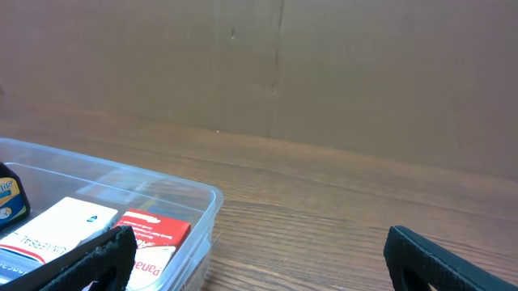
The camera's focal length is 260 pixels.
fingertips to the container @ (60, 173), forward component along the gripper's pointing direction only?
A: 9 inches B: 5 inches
A
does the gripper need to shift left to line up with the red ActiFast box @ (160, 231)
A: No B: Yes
B
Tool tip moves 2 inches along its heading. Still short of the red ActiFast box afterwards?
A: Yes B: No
A
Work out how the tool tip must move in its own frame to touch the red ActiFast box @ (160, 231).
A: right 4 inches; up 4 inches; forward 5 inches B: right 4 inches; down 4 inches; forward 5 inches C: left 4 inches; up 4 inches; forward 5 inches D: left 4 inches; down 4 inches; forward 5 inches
D
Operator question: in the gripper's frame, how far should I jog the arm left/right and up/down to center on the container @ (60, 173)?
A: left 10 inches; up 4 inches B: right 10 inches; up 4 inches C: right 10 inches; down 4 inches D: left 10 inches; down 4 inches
D
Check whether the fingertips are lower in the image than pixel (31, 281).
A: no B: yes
A
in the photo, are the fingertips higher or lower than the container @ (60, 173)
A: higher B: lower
B
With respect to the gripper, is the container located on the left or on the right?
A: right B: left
B
